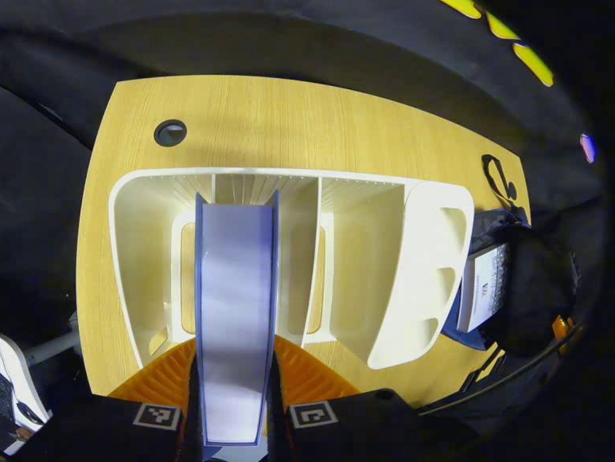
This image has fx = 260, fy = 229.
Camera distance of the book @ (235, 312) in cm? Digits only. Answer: 11.1
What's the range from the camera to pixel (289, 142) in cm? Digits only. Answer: 37.5
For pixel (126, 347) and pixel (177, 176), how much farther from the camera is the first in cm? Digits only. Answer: 10.7
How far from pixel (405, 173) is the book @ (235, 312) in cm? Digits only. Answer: 42.2
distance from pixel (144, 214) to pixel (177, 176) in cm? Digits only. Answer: 7.8
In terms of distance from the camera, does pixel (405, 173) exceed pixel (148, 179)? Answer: yes
